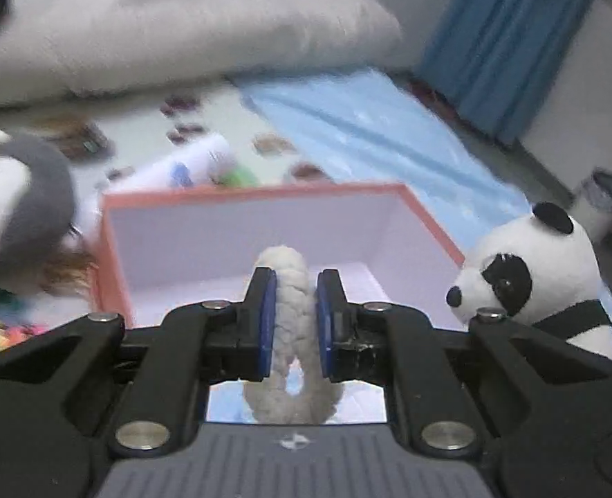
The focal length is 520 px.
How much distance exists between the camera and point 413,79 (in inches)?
95.08

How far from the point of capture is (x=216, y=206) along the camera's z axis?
1.401 feet

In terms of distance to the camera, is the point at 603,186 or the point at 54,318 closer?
the point at 54,318

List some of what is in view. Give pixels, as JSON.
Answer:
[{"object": "grey duvet", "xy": [174, 3]}]

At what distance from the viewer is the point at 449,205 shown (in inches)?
28.76

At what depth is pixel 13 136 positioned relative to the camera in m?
0.396

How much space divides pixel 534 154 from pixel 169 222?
2232mm

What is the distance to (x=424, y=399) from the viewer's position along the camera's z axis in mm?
73

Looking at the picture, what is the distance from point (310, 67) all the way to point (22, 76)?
508mm

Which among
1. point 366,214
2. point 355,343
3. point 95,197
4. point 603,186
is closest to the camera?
point 355,343

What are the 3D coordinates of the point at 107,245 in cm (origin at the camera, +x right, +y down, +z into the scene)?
(-13.8, 0.1, 34.5)

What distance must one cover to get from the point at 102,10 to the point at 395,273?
0.467 meters

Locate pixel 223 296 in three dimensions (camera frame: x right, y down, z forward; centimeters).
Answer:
(-7.9, 4.7, 49.4)

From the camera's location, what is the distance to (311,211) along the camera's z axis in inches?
19.11

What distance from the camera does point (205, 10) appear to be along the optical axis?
0.660 m

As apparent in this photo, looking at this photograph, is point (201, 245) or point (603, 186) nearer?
point (201, 245)

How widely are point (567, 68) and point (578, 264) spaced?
7.427 feet

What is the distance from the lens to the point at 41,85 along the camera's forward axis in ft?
1.684
